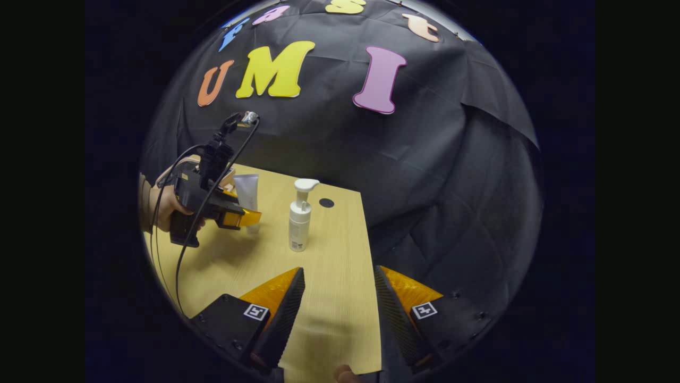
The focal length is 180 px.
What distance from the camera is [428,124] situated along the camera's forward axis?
623mm

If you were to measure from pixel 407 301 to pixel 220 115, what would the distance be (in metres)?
0.943

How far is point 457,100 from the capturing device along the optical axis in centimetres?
53.0

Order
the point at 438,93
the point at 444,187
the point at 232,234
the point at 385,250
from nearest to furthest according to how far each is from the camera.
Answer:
the point at 232,234 → the point at 438,93 → the point at 444,187 → the point at 385,250

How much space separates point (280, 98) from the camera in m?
0.554

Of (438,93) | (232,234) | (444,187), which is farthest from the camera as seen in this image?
(444,187)

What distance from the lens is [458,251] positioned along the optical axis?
2.273 feet

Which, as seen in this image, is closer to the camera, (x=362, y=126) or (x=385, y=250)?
(x=362, y=126)

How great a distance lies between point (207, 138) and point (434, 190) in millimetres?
1245

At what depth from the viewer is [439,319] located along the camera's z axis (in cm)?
5.6

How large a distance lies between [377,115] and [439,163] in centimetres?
41.4

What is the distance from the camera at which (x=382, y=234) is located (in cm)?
103.6

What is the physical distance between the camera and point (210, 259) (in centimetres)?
32.4

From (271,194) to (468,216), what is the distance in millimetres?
884

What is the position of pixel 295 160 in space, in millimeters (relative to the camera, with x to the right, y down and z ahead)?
(-182, -235, 737)

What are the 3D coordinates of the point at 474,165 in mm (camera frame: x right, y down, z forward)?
(655, -229, 622)

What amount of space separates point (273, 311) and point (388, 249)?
116.4 cm

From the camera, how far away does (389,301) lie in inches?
3.84

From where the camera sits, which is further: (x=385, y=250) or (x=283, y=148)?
(x=385, y=250)

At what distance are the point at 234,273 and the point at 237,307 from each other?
0.327 meters

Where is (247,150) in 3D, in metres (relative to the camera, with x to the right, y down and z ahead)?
(-0.417, -0.300, 0.700)

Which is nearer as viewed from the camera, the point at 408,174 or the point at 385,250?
the point at 408,174

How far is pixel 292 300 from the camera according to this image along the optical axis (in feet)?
0.334
